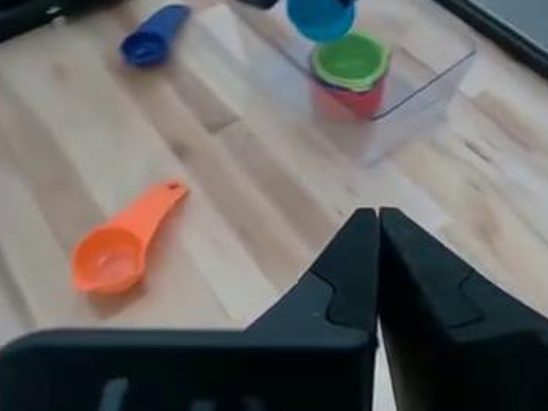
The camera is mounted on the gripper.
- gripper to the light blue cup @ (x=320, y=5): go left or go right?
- Left
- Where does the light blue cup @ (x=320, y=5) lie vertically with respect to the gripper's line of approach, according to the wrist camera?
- Up: 1.3 centimetres
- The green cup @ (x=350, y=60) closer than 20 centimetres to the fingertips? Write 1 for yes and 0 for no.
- 0
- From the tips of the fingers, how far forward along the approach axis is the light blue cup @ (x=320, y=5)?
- 39.9 centimetres
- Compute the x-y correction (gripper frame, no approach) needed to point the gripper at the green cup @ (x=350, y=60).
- Right: 1.3 centimetres, down: 4.7 centimetres
